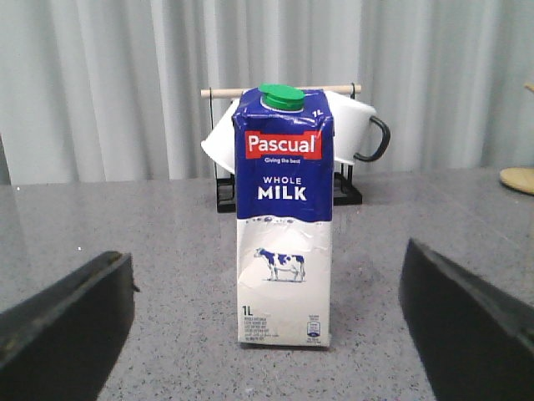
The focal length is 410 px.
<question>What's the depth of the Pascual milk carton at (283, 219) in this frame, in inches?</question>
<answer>Looking through the camera, the Pascual milk carton at (283, 219) is about 11.9 inches away.</answer>
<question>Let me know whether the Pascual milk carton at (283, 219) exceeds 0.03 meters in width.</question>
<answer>yes</answer>
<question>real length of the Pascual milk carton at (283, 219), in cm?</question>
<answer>The actual length of the Pascual milk carton at (283, 219) is close to 20.4 centimeters.</answer>
